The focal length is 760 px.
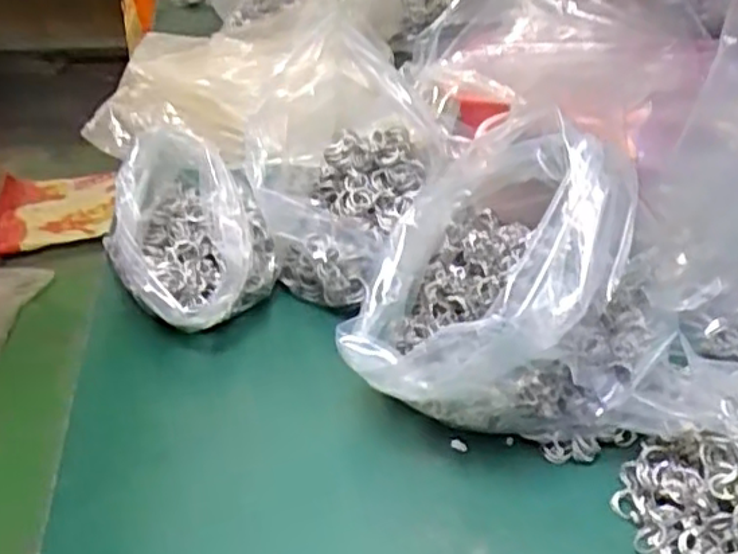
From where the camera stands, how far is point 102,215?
6.326 ft

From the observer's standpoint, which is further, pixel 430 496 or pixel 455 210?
pixel 455 210

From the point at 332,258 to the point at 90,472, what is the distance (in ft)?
0.795

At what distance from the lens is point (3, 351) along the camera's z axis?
1.589 metres

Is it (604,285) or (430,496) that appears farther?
(430,496)

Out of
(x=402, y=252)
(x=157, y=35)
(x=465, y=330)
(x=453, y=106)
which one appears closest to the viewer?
(x=465, y=330)

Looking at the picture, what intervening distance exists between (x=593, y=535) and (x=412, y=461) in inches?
4.70

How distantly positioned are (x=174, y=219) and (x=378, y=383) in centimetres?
25.7

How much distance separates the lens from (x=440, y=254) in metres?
0.551

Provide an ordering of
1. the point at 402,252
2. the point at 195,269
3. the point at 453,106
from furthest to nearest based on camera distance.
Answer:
the point at 453,106 > the point at 195,269 > the point at 402,252

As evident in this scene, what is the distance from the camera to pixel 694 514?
44.7cm

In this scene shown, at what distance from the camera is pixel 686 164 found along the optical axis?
63.8 cm

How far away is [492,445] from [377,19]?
74.8 centimetres

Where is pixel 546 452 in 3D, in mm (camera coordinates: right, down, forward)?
(117, 116, 503)

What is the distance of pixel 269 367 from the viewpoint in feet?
1.894

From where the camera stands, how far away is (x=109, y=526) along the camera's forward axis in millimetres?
452

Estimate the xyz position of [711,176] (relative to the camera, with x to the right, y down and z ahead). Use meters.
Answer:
(0.272, -0.080, 0.608)

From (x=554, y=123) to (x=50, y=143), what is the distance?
1881 mm

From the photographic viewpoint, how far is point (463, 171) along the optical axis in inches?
20.48

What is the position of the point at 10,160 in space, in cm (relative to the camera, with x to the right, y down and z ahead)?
(-101.1, -32.8, 210.2)

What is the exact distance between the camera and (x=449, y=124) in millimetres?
822

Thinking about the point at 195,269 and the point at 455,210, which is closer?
the point at 455,210

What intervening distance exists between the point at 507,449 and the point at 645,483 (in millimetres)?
88
